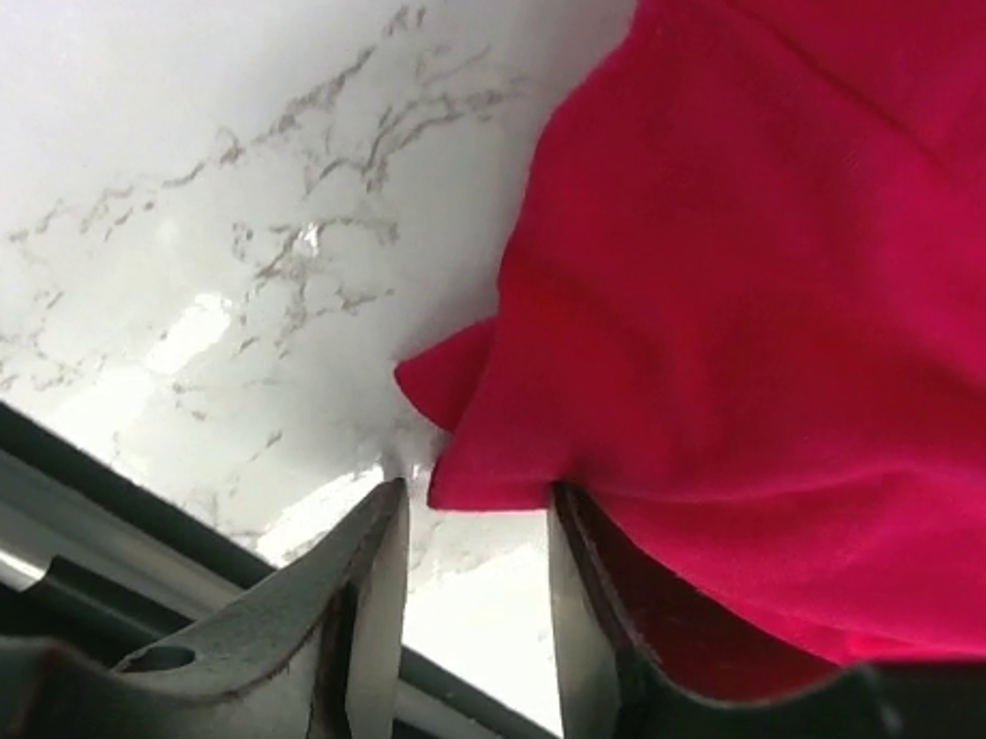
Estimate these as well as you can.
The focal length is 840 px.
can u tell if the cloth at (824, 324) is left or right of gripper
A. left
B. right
B
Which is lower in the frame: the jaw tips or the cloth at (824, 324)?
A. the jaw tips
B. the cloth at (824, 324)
A
